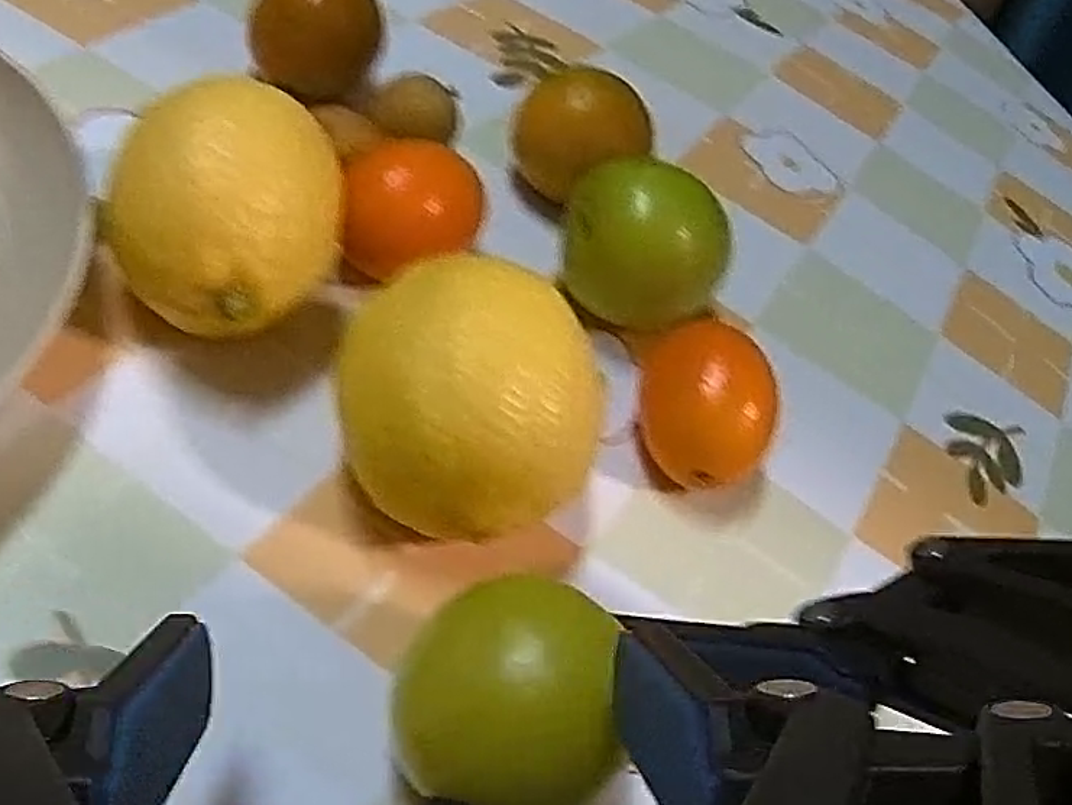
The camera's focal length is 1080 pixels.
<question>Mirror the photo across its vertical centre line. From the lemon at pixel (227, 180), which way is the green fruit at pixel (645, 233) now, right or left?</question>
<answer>left</answer>
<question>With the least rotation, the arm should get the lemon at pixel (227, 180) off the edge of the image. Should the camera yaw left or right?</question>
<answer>right</answer>
